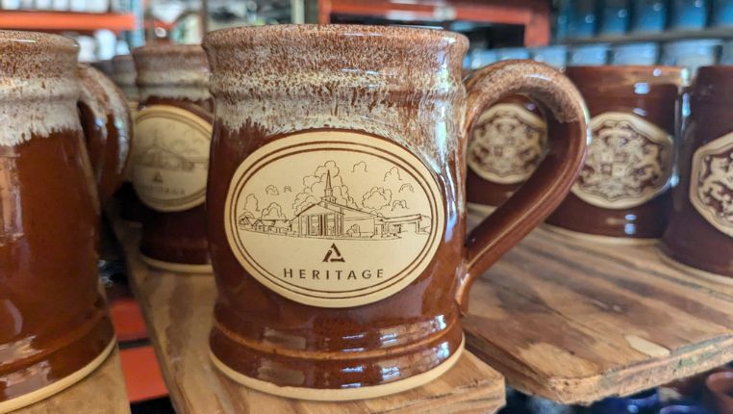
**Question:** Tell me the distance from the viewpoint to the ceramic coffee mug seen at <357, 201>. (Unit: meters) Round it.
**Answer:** It's about 0.33 meters away.

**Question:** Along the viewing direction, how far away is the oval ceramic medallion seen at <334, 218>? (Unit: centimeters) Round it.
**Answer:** That's 33 centimeters.

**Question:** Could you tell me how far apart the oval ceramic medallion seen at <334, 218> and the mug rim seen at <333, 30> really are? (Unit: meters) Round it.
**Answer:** Around 0.06 meters, point to point.

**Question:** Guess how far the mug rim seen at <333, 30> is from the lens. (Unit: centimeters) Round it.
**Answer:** Roughly 32 centimeters from the viewpoint.

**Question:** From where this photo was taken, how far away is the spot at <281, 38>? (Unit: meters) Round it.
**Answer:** The depth is 0.32 meters.

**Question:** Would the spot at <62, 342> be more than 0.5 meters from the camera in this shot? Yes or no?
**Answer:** No

